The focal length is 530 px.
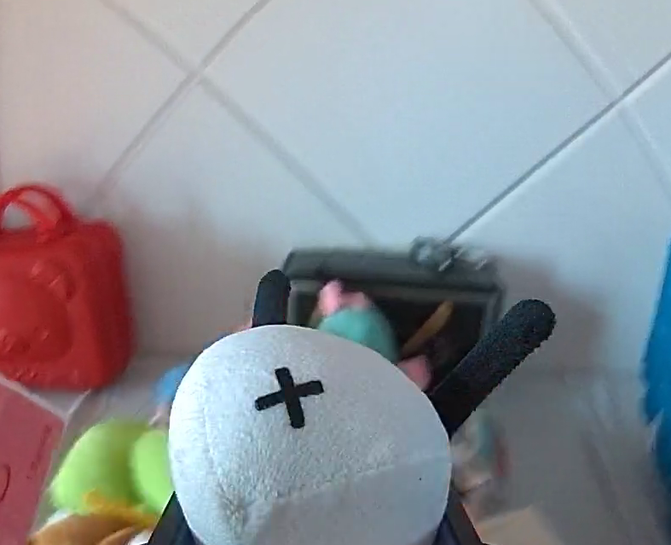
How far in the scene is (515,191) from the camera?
2.345 ft

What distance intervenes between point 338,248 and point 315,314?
5.93 inches

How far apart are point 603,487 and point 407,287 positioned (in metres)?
0.34

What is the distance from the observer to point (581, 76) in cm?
65.4

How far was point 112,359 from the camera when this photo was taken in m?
0.69

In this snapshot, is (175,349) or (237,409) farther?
(175,349)

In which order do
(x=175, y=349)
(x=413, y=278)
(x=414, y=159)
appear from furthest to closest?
(x=175, y=349)
(x=414, y=159)
(x=413, y=278)

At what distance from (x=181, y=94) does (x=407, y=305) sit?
1.394 ft

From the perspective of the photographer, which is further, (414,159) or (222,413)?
(414,159)

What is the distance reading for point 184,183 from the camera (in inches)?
28.86

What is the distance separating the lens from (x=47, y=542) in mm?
314

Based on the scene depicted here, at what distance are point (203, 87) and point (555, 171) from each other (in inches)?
19.82

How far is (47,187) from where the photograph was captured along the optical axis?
0.73 metres

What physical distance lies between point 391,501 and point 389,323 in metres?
0.55

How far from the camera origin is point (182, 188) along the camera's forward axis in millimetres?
735

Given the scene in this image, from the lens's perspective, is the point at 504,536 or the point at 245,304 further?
the point at 245,304

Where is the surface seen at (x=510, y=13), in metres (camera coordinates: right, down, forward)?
(0.237, -0.364, 0.634)

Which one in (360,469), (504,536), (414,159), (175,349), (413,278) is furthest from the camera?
(175,349)

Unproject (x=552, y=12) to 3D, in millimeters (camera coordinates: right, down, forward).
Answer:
(298, -374, 628)

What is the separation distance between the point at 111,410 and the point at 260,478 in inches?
25.70

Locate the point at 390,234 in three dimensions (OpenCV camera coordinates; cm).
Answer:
(7.8, -5.4, 74.5)

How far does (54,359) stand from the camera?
646mm

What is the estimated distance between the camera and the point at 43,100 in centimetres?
69.1
